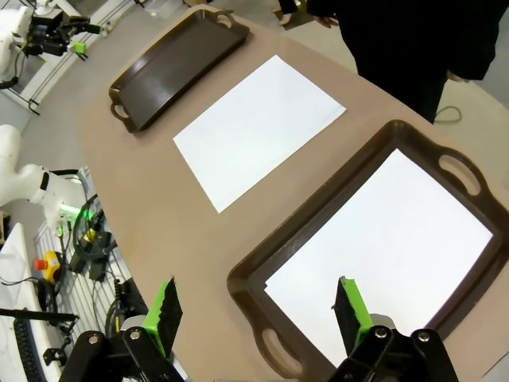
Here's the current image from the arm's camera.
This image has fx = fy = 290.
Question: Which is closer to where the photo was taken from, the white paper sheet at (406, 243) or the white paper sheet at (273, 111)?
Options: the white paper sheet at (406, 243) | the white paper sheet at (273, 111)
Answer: the white paper sheet at (406, 243)

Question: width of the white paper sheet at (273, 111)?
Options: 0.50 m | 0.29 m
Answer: 0.29 m

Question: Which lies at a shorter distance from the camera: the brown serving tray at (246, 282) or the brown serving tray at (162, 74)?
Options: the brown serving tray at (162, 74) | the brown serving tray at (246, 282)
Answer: the brown serving tray at (246, 282)

